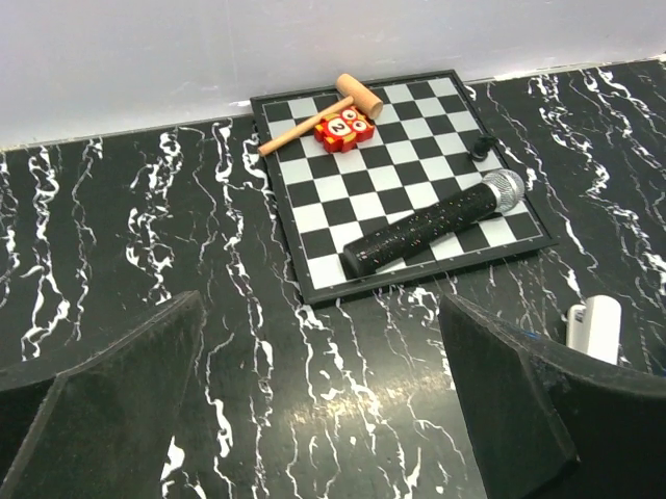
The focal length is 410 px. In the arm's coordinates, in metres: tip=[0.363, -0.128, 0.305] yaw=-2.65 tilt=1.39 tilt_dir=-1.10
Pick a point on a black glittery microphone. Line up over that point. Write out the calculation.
Black glittery microphone: pixel (497, 192)
Where the gripper would land: (299, 416)
Offset right in the picture ≈ 0.217 m
Offset up in the picture ≈ 0.231 m
Picture right, in the arm's axes = (cos(yaw), sin(yaw)) = (cos(-2.65), sin(-2.65)) = (-0.882, -0.472)
Picture up, in the arm's axes = (-sin(yaw), cos(yaw)) = (0.472, -0.882)
Move = offset right * picture right + offset up * picture up = 0.217 * (-0.882, -0.472) + 0.231 * (0.472, -0.882) = (-0.082, -0.306) m
Goal = tip + move = (0.363, -0.128) + (-0.082, -0.306) = (0.281, -0.434) m
Length of the move = sqrt((-0.082)^2 + (-0.306)^2) = 0.317 m
Lined up before the move (within 0.02 m)? 0.317 >= 0.02, so no
